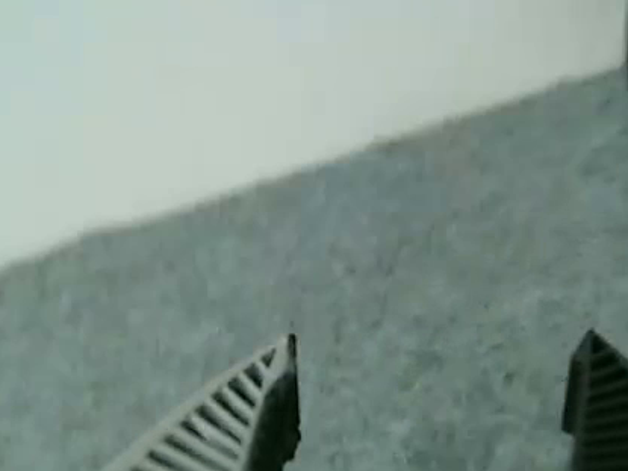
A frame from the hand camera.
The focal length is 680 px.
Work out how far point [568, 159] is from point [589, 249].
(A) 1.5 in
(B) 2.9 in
(B)
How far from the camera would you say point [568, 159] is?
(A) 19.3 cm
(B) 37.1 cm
(B)
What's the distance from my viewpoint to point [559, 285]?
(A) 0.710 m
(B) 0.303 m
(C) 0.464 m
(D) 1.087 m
(B)
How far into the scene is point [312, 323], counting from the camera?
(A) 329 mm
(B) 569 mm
(A)
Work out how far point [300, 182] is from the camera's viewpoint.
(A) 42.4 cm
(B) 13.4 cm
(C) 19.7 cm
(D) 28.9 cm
(A)
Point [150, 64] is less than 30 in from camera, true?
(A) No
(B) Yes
(B)
